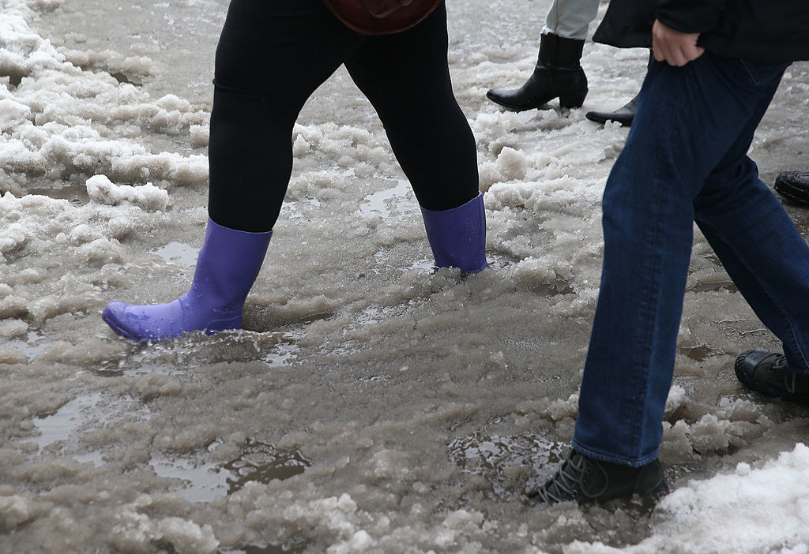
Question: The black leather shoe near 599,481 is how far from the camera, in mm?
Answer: About 1980 mm.

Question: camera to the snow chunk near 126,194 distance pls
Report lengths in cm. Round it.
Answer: About 314 cm.

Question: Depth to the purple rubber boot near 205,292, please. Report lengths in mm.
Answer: About 2440 mm.

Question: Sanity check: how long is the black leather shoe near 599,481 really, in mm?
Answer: About 238 mm.

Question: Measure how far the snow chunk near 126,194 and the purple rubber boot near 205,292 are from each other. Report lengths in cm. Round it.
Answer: About 82 cm.

